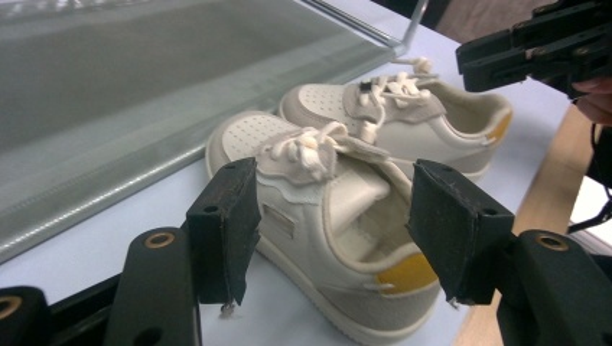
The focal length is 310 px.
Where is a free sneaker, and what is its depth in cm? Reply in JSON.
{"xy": [345, 218], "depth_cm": 15.4}
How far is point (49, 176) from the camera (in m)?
0.19
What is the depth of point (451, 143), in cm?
20.6
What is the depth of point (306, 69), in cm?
31.7
